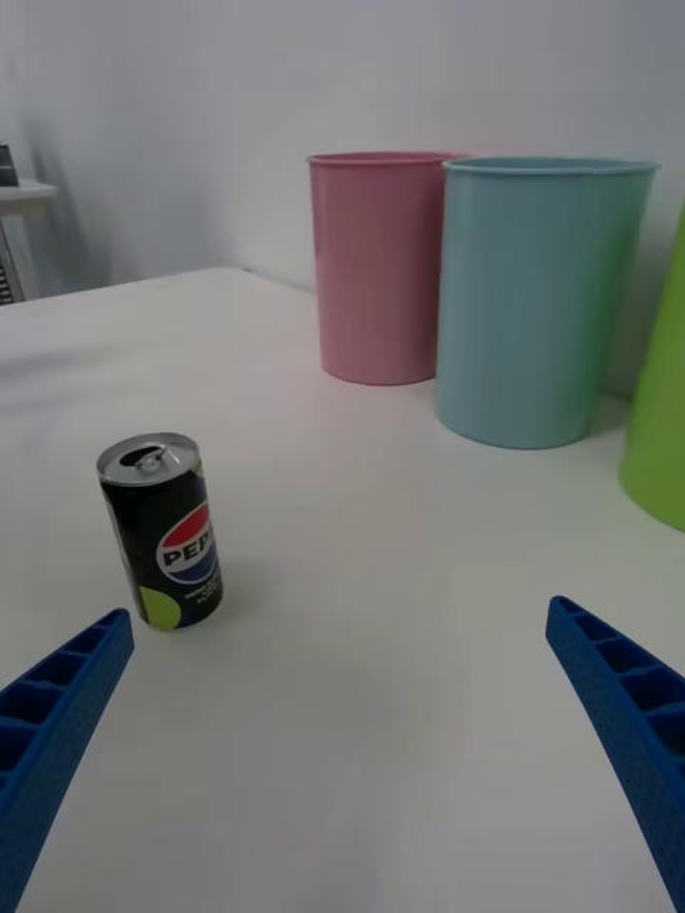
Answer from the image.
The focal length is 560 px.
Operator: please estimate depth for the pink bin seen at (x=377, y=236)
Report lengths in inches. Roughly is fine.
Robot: 21 in.
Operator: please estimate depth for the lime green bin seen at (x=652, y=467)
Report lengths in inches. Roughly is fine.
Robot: 16 in.
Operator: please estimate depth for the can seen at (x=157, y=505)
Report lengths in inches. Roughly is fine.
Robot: 11 in.
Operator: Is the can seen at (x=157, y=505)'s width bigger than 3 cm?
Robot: Yes.
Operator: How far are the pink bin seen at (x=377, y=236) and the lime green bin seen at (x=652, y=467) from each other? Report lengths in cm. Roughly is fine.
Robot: 32 cm.
